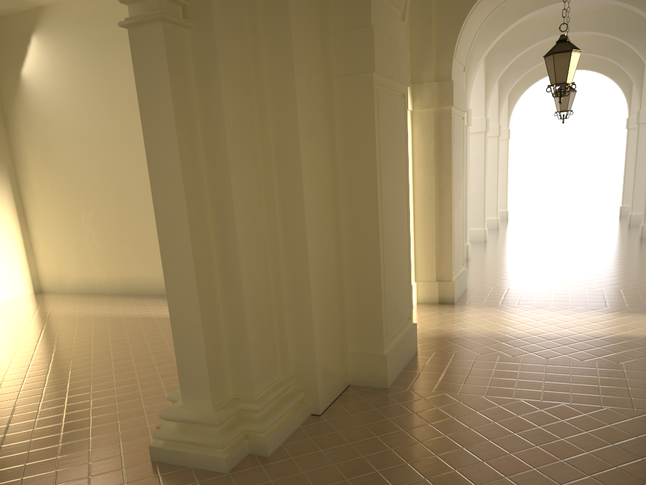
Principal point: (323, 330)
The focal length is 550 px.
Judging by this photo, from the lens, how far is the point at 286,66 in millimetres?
5190

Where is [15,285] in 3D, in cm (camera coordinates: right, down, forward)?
(-805, -118, 1446)

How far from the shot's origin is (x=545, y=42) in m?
19.8

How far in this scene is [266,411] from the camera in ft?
18.3

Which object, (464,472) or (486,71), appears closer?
(464,472)

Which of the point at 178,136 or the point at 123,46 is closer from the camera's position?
the point at 178,136

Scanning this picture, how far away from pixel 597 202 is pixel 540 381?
97.3ft

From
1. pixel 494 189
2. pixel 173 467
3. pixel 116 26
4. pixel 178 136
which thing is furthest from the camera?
pixel 494 189

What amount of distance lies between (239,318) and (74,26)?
35.8 ft

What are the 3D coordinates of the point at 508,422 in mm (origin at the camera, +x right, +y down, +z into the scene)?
(1898, 939, 5643)

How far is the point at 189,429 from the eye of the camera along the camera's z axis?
529cm

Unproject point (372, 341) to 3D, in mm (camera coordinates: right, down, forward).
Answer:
(602, 136, 6718)

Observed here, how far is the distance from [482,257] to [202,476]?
12.6 meters

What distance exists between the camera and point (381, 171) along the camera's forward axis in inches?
248

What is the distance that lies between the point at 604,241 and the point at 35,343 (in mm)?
15956

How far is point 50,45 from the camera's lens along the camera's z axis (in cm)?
1281

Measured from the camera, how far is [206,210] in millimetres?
5003

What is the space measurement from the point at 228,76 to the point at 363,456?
3.60m

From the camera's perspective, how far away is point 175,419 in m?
5.24

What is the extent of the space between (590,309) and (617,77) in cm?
1788

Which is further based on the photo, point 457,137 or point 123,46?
point 123,46

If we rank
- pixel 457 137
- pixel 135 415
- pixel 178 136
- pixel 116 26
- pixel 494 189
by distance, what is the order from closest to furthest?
pixel 178 136, pixel 135 415, pixel 457 137, pixel 116 26, pixel 494 189

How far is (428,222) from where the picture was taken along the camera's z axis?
34.2 ft
